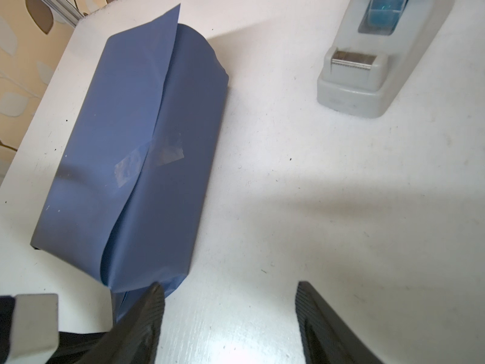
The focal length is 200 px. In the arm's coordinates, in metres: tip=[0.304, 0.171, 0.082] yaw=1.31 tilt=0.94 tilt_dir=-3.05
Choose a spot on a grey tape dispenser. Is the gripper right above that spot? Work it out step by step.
Grey tape dispenser: at (373, 63)
Where the gripper would land: (267, 283)
Gap right in the image ≈ 0.088 m
Gap up in the image ≈ 0.118 m
Image right, in the arm's axes = (cos(yaw), sin(yaw)) = (cos(1.31), sin(1.31)) = (0.258, 0.966)
Image up, in the arm's axes = (-sin(yaw), cos(yaw)) = (-0.966, 0.258)
Move = gap right · image right + gap up · image up = 0.088 · (0.258, 0.966) + 0.118 · (-0.966, 0.258) = (-0.091, 0.115) m
Target = tip + move = (0.304, 0.171) + (-0.091, 0.115) = (0.213, 0.286) m
Distance to move = √((-0.091)² + 0.115²) = 0.147 m
Lined up (within 0.02 m)? 0.147 ≥ 0.02, so no
